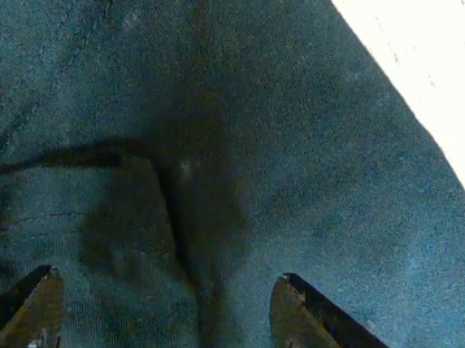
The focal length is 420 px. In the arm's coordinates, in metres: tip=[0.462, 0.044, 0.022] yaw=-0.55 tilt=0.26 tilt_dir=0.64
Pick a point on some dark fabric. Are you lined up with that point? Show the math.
Dark fabric: pixel (114, 113)
Where the gripper would land: (158, 244)
Gap right in the picture ≈ -0.012 m
Gap up in the picture ≈ 0.036 m
Picture right, in the arm's axes = (cos(yaw), sin(yaw)) = (cos(-0.55), sin(-0.55)) = (0.853, -0.523)
Picture up, in the arm's axes = (-sin(yaw), cos(yaw)) = (0.523, 0.853)
Move = gap right × picture right + gap up × picture up = -0.012 × (0.853, -0.523) + 0.036 × (0.523, 0.853) = (0.009, 0.037) m
New position = tip + move = (0.462, 0.044) + (0.009, 0.037) = (0.471, 0.081) m
Distance to move = √(0.009² + 0.037²) = 0.038 m
Lined up (within 0.02 m)? 0.038 ≥ 0.02, so no
